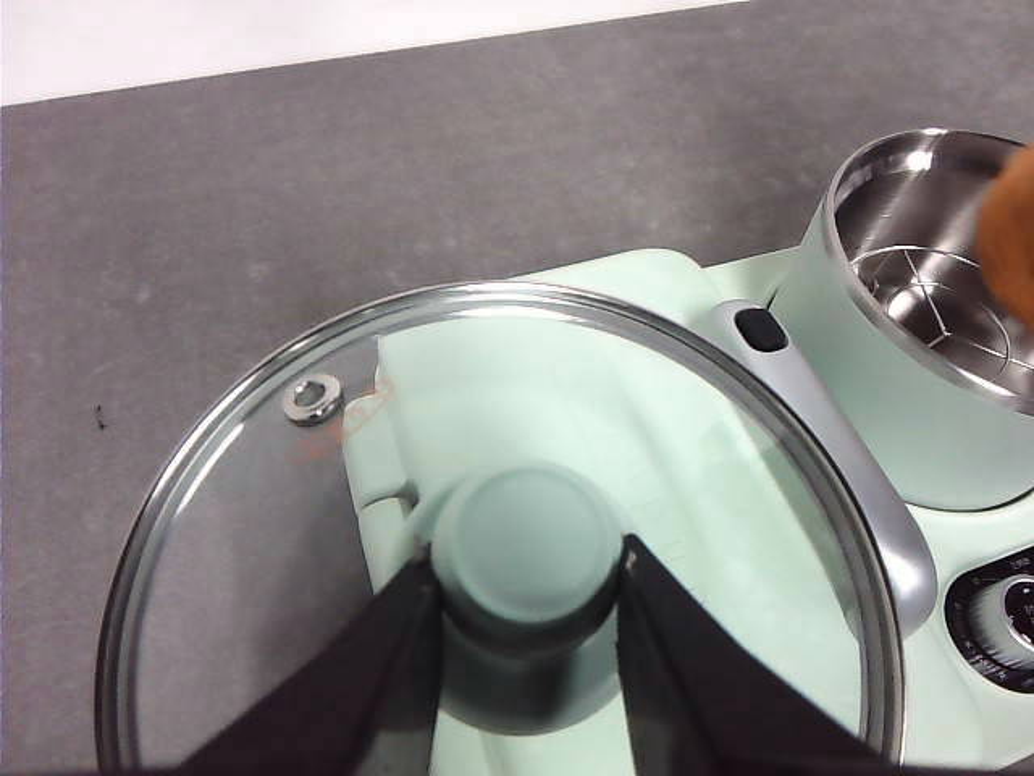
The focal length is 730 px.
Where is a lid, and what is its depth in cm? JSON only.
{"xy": [504, 427], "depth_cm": 17.6}
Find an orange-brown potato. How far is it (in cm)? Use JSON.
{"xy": [1007, 210], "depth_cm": 28.7}
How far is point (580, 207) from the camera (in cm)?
49.8
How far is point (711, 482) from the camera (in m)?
0.17
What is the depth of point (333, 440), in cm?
17.0
